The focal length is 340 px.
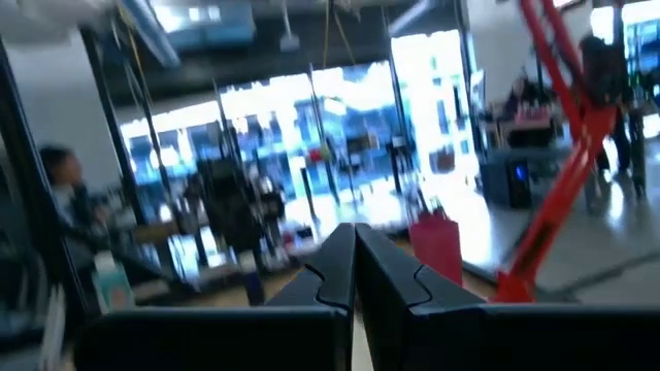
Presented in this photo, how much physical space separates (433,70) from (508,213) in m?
2.056

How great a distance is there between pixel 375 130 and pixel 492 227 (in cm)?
189.2

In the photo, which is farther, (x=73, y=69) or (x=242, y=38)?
(x=242, y=38)

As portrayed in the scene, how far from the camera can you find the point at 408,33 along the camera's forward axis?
14.075 feet

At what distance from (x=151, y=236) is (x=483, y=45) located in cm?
413.3

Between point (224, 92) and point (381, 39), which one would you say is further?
point (381, 39)

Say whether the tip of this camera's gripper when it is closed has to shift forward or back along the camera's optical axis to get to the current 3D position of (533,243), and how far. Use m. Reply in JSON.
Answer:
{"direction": "forward", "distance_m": 0.274}

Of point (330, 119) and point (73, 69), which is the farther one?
point (330, 119)

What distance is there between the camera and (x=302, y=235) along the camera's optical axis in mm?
2634

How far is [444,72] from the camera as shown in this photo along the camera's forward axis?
429.8cm

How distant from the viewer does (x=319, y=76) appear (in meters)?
4.177

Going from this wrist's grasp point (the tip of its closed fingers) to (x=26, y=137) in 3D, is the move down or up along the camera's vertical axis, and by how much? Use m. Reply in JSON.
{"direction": "up", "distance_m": 0.103}

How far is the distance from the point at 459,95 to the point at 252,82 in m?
2.613

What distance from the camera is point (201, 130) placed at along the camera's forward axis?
3961 millimetres

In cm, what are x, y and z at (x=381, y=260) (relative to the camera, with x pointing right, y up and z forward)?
(1.2, -1.8, 7.9)

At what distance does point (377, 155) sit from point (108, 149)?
3008 mm

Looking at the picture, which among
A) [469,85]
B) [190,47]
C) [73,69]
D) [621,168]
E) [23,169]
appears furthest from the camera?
[469,85]

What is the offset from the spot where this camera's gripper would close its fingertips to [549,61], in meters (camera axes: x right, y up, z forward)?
(0.235, 0.153, 0.260)

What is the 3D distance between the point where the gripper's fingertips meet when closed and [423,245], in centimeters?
42.2

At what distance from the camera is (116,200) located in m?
1.906

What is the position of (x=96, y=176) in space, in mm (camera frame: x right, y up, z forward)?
(-1453, 33, 2086)

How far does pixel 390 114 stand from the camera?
14.300 feet

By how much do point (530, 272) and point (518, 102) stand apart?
3676 millimetres

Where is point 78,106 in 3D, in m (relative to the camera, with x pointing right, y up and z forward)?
(-1.827, 0.553, 2.436)

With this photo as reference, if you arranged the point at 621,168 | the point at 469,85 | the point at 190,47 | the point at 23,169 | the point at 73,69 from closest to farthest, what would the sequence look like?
the point at 23,169
the point at 73,69
the point at 621,168
the point at 190,47
the point at 469,85

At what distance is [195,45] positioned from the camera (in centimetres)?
388.1

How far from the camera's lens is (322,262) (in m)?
0.079
